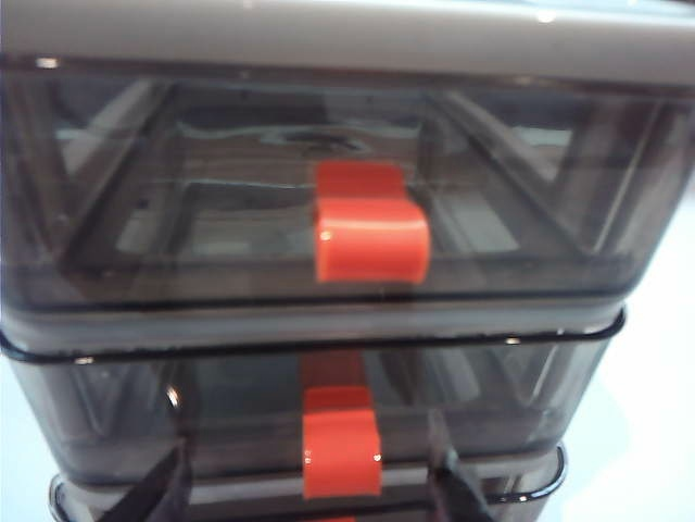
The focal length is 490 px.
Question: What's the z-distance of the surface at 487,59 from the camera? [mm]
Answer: 73 mm.

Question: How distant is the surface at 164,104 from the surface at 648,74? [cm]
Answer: 7.6 cm.

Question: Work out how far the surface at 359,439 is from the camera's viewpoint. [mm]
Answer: 104 mm.

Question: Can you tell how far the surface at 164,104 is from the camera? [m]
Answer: 0.076 m.

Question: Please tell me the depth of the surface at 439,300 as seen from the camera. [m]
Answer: 0.102 m.

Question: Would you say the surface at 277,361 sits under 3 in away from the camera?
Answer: No.

